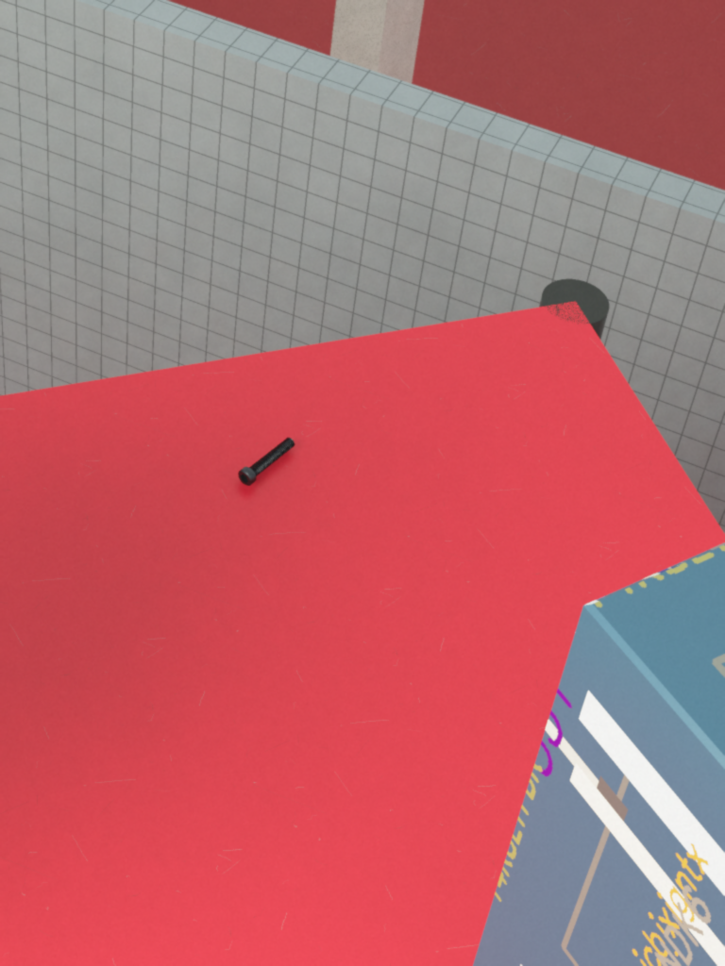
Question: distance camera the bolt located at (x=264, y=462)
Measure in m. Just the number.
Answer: 0.464

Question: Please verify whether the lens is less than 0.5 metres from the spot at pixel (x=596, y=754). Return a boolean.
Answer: True

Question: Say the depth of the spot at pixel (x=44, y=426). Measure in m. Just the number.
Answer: 0.469

